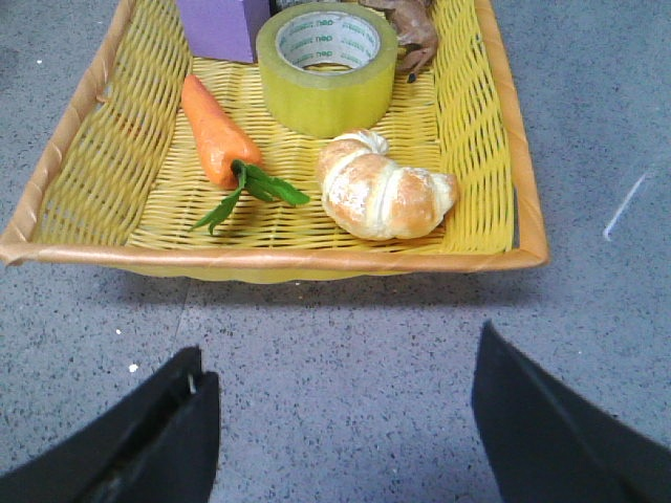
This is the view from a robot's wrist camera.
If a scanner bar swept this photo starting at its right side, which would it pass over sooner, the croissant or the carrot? the croissant
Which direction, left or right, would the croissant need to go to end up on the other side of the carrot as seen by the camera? left
